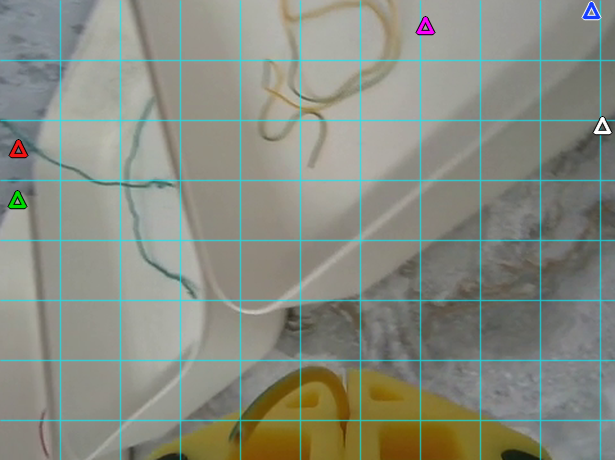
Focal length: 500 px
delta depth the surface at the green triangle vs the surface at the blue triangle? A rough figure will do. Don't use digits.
Forty centimetres.
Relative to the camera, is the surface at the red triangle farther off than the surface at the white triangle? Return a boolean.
True
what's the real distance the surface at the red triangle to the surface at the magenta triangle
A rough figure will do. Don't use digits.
Fifty-one centimetres.
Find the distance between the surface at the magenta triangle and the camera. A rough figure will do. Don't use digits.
Twenty-eight centimetres.
